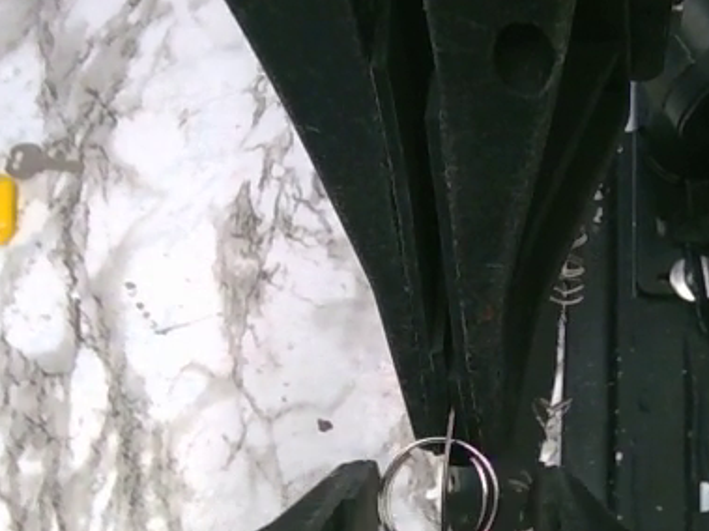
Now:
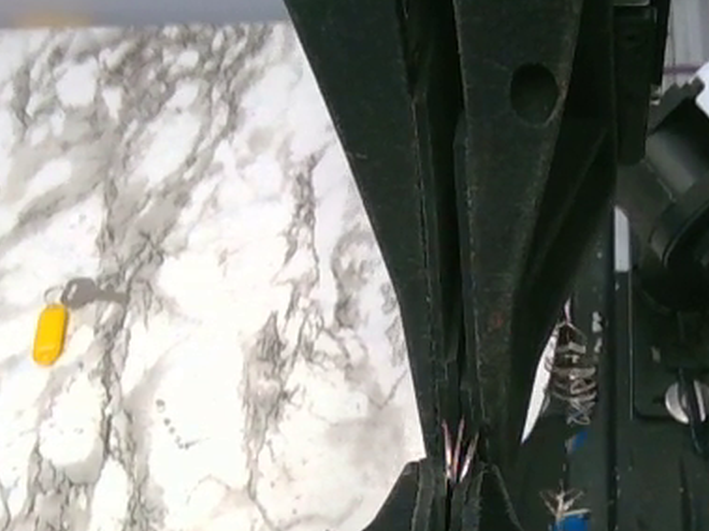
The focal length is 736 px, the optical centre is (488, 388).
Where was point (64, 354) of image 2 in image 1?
[18, 232]
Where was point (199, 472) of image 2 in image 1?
[180, 359]
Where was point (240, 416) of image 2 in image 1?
[218, 298]
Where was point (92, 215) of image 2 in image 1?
[28, 68]
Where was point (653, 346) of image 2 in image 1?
[658, 218]
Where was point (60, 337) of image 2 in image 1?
[11, 213]
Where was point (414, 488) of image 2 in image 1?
on the gripper
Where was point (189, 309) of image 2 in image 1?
[152, 179]
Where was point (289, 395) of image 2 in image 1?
[268, 275]
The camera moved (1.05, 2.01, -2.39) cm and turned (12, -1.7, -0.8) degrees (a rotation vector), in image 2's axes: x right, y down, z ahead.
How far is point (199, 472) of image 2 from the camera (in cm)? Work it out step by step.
Same point in image 1: (180, 359)
Lens distortion: small
Without the rotation = (180, 359) rotated by (-12, 1.7, 0.8) degrees = (201, 510)
Disparity in y = 510 - 472 = 38 px
Pixels from centre = 510 - 388 = 122 px
Depth = (focal length × move down - pixels from centre × move ahead) / disparity = (736 × 2.01 - 122 × (-2.39)) / 38 = (1479.36 - (-291.58)) / 38 = 1770.94 / 38 = 46.6 cm
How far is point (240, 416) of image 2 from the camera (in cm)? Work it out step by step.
Same point in image 1: (218, 298)
Lens distortion: small
Without the rotation = (218, 298) rotated by (-12, 1.7, 0.8) degrees = (244, 449)
Disparity in y = 449 - 416 = 33 px
Pixels from centre = 449 - 388 = 61 px
Depth = (focal length × move down - pixels from centre × move ahead) / disparity = (736 × 2.01 - 61 × (-2.39)) / 33 = (1479.36 - (-145.79)) / 33 = 1625.15 / 33 = 49.2 cm
